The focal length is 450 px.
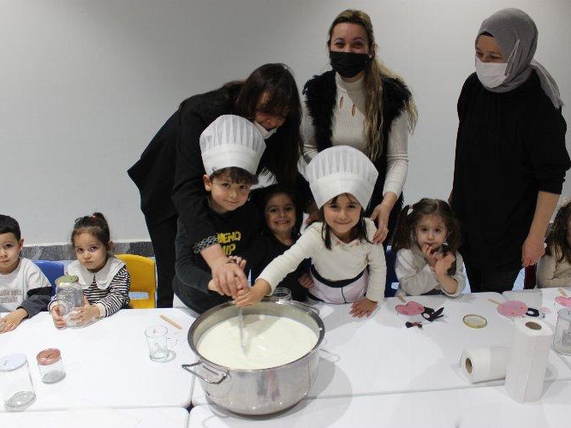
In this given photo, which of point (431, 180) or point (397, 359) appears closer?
point (397, 359)

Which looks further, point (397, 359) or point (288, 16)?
point (288, 16)

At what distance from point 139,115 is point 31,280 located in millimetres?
1786

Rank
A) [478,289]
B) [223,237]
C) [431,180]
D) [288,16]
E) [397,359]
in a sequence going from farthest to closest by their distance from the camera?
1. [431,180]
2. [288,16]
3. [478,289]
4. [223,237]
5. [397,359]

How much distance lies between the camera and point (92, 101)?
329cm

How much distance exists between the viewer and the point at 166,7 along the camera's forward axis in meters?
3.08

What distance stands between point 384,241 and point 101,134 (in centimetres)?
239

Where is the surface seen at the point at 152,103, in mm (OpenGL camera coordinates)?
(-977, 817, -3331)

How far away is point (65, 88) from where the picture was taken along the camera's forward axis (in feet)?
10.6

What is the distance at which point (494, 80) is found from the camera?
1705 millimetres

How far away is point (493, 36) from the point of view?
1.63 metres

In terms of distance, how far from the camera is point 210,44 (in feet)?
10.5

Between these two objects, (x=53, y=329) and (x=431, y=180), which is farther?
(x=431, y=180)

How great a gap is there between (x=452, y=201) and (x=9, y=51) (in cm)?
307

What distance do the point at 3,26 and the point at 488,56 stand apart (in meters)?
3.09

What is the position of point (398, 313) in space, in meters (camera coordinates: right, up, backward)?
(0.40, -0.35, -1.58)

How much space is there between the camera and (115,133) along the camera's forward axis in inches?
133

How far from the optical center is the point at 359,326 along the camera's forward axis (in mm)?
1503

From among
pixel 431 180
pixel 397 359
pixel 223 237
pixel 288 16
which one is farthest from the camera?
pixel 431 180

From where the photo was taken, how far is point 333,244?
163 centimetres

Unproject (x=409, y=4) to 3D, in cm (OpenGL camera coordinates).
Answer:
(88, 149, -319)

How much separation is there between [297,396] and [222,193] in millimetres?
696

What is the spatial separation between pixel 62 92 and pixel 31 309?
6.98 ft
